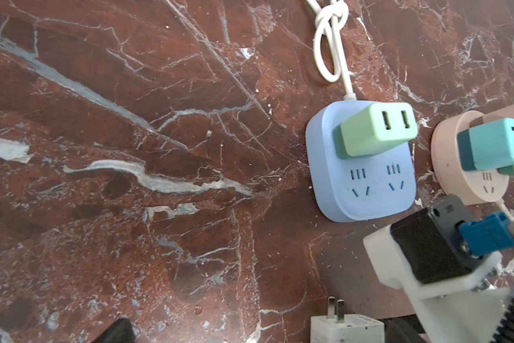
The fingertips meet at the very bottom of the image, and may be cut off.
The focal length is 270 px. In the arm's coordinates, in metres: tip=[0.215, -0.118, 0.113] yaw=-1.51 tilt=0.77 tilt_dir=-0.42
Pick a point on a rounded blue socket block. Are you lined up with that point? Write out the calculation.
Rounded blue socket block: at (362, 190)
Going straight down, the gripper lands at: (198, 291)
Offset right in the image: about 0.126 m
Offset up in the image: about 0.071 m
Image right, in the arm's axes = (cos(yaw), sin(yaw)) = (cos(-1.51), sin(-1.51)) = (0.061, -0.998)
Image up, in the arm's axes = (-sin(yaw), cos(yaw)) = (0.998, 0.061)
Move = offset right * image right + offset up * image up = 0.126 * (0.061, -0.998) + 0.071 * (0.998, 0.061) = (0.079, -0.121) m
Goal = tip + move = (0.215, -0.118) + (0.079, -0.121) = (0.294, -0.239) m
Length of the move = sqrt(0.079^2 + (-0.121)^2) = 0.145 m
Lined up (within 0.02 m)? 0.145 >= 0.02, so no
